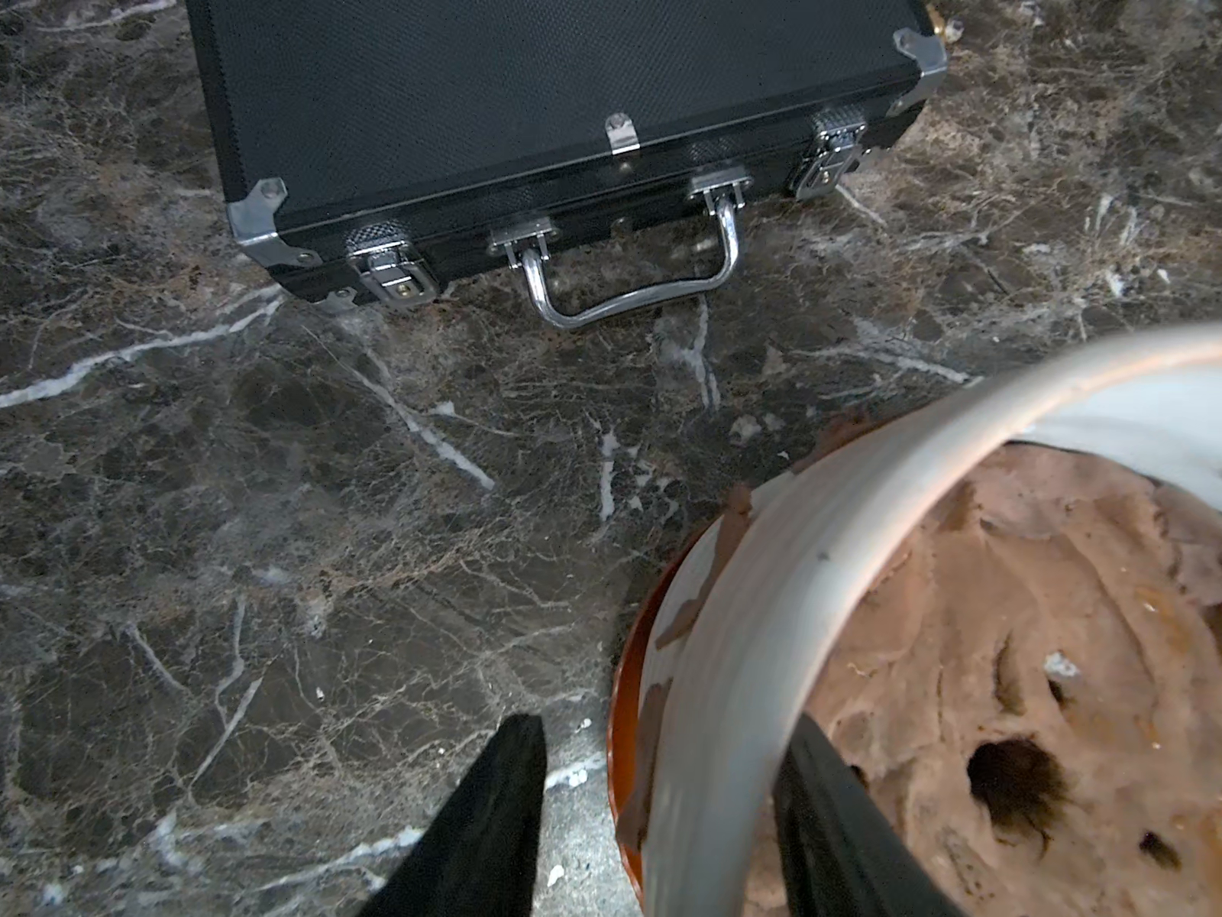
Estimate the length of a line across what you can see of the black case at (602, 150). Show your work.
Physical size ≈ 26.7 cm
Edges: (217, 150), (867, 150)
Size in pixels = 867 − 217 = 650 px
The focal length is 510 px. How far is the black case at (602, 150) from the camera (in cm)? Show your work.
Depth = focal length × physical size / size in pixels = 510 × 26.7 / 650 = 20.9 cm
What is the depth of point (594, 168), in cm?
20.6
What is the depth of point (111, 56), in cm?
25.9
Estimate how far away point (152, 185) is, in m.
0.249
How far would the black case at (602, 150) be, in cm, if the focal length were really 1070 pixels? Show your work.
Depth = focal length × physical size / size in pixels = 1070 × 26.7 / 650 = 44.0 cm
